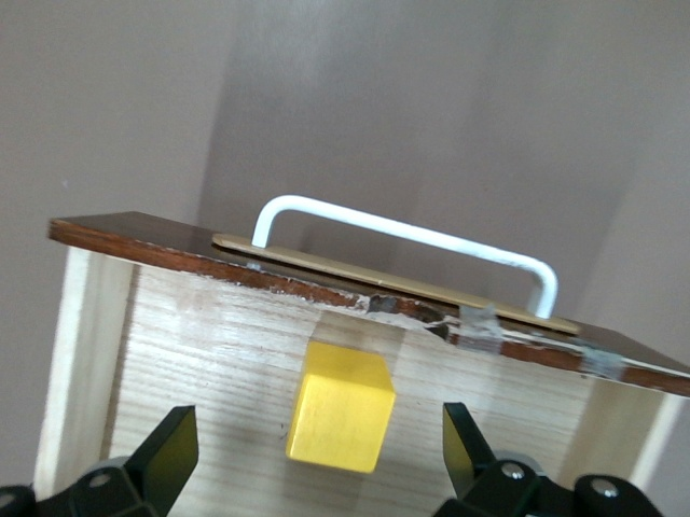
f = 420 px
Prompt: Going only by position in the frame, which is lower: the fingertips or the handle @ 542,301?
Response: the fingertips

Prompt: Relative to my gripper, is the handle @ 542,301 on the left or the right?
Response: right

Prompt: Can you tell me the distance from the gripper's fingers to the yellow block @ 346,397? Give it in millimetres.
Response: 49

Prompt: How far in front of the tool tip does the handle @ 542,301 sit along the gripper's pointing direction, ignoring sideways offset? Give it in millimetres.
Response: 64

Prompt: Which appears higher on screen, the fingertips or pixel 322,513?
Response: the fingertips

